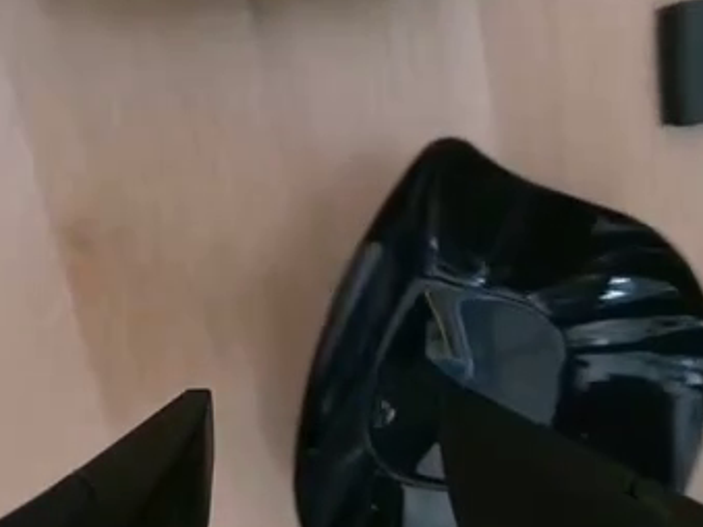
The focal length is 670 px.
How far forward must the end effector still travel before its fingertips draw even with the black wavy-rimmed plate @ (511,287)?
1.3 cm
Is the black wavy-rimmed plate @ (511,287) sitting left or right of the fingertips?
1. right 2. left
1. right
